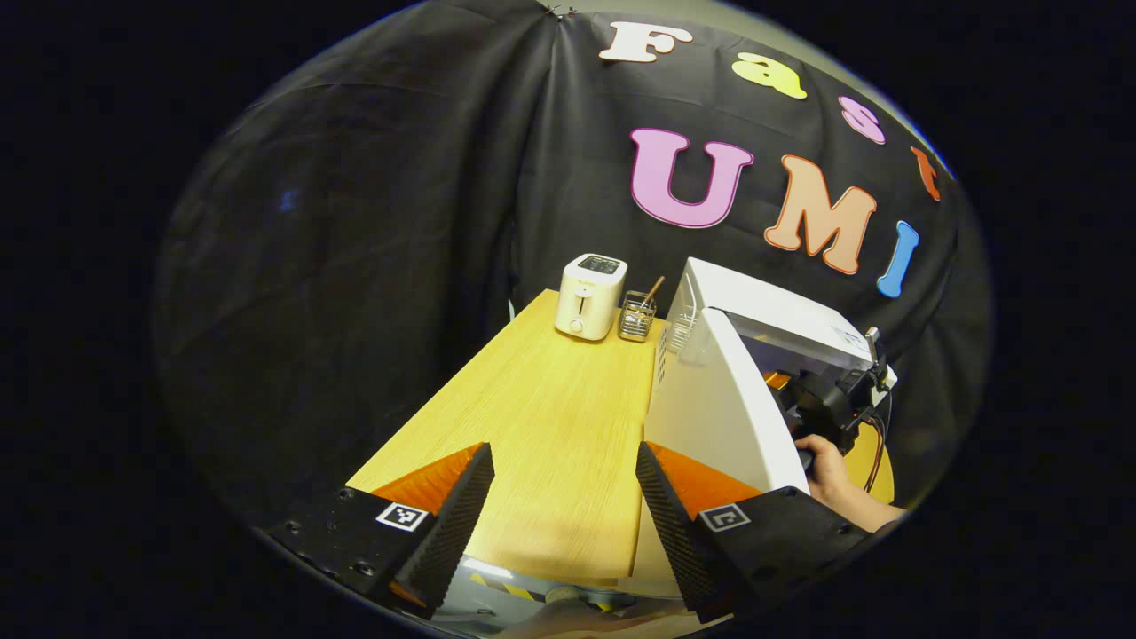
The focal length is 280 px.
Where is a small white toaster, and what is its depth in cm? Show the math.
Location: (593, 278)
Opposite edges: (560, 290), (618, 303)
Size in pixels = √((618 − 560)² + (303 − 290)²) = 59 px
Actual size ≈ 12.3 cm
Depth = focal length × actual size / size in pixels = 280 × 12.3 / 59 = 58.4 cm
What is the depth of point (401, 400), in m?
0.514
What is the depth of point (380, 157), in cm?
31.5
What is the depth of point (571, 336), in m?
0.618
